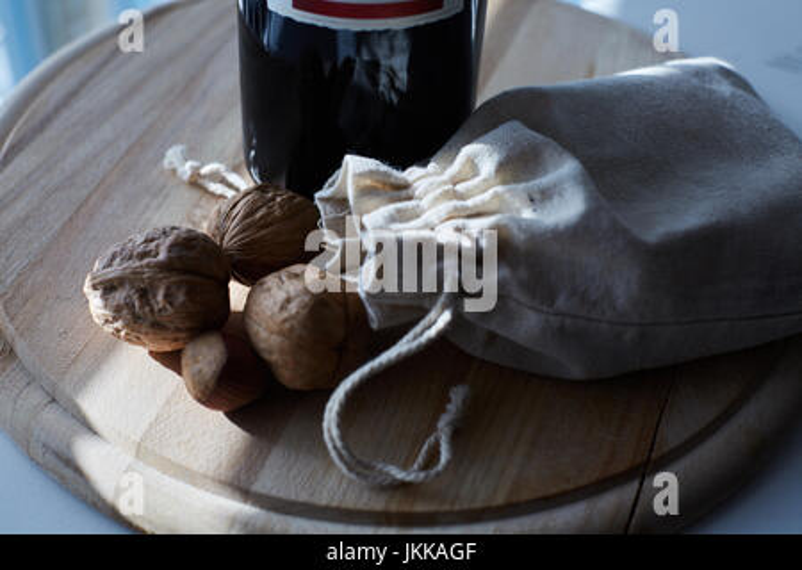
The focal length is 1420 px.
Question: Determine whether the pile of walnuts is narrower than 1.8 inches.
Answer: No

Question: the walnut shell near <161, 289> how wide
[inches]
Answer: 1.6

